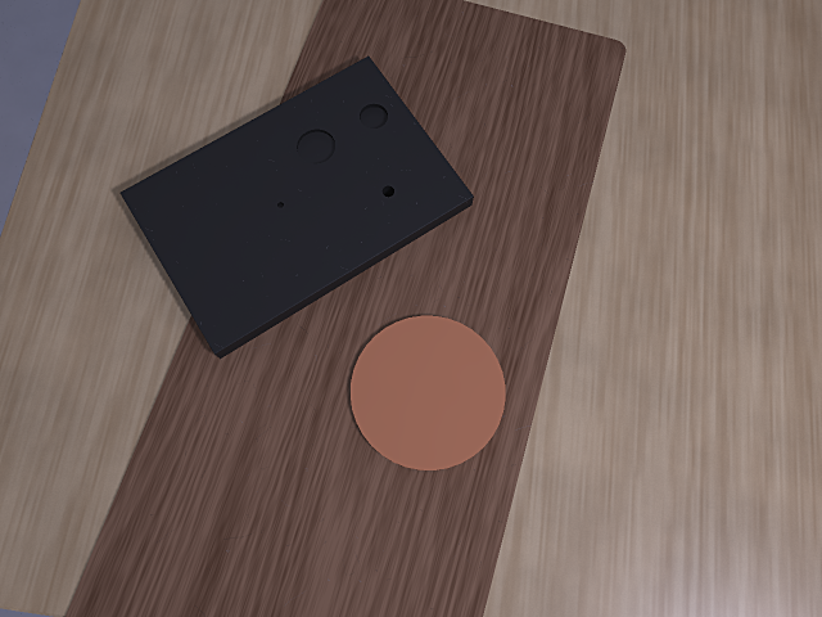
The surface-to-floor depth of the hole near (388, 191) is 1.2 centimeters.
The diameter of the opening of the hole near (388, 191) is 0.9 centimeters.
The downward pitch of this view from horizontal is 74 degrees.
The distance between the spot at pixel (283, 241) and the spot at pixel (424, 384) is 14.0 centimeters.
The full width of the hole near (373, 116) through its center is 2.1 centimeters.
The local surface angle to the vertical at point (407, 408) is 90 degrees.
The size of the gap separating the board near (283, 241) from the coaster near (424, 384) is 4.4 centimeters.
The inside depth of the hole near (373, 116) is 0.4 centimeters.
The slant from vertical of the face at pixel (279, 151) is 90 degrees.
